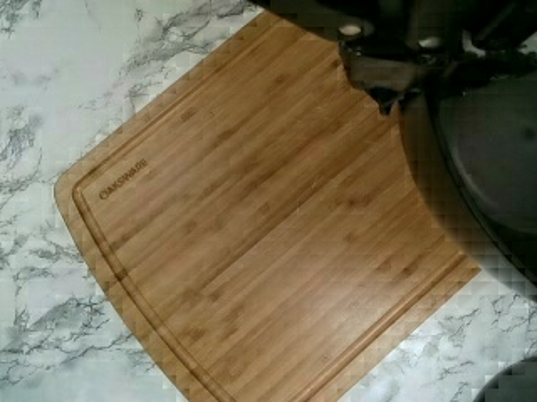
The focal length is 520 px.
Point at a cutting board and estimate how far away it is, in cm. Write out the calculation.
Pixel: (259, 226)
Edges: (158, 98), (375, 364)
Apparent size = √((375 - 158)² + (364 - 98)²) = 343 px
True size ≈ 29.6 cm
Distance = focal length · true size / apparent size = 520 · 29.6 / 343 = 44.9 cm
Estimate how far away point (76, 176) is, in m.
0.458
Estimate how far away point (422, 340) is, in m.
0.418
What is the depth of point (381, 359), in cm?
41.3
